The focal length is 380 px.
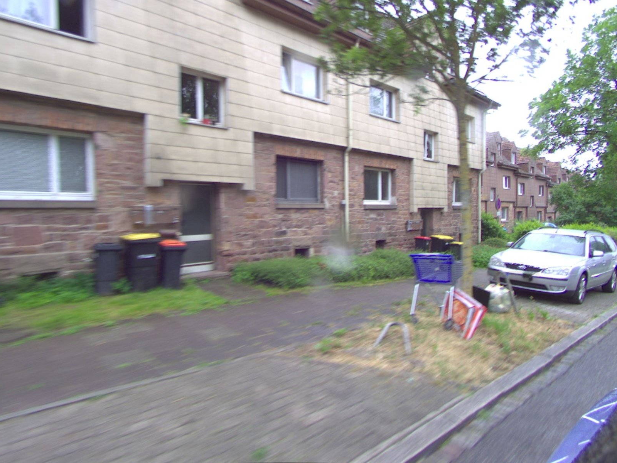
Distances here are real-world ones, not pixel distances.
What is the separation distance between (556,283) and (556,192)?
1299 inches

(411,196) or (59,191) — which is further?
(411,196)

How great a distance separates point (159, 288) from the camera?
7.08 m

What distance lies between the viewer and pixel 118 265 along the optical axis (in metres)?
6.99

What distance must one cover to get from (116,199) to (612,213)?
3790 cm

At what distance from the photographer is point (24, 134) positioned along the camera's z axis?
6.16m

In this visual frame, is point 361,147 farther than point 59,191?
Yes

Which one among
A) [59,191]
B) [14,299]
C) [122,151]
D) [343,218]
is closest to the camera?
[14,299]

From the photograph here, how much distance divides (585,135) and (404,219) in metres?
8.36

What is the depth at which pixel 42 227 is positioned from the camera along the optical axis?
243 inches

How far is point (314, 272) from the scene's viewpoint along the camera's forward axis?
8551 millimetres

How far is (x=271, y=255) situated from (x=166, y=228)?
279 centimetres

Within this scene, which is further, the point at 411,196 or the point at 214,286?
the point at 411,196

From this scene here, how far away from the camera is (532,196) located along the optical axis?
3836 centimetres

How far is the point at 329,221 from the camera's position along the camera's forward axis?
11068mm

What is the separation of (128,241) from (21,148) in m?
2.29

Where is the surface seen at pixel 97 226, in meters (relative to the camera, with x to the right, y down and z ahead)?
(-3.84, -0.08, 6.75)

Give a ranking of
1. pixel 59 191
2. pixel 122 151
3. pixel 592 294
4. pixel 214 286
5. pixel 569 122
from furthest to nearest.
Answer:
pixel 569 122 > pixel 592 294 > pixel 214 286 > pixel 122 151 > pixel 59 191

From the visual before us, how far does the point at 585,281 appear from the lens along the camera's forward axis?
314 inches

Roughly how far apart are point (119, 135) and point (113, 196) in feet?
3.69

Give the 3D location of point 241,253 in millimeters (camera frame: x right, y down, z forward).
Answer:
(-1574, 495, 8943)

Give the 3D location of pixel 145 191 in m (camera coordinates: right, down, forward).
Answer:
(-3.22, -0.75, 7.35)

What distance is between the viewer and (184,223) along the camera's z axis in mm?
8079
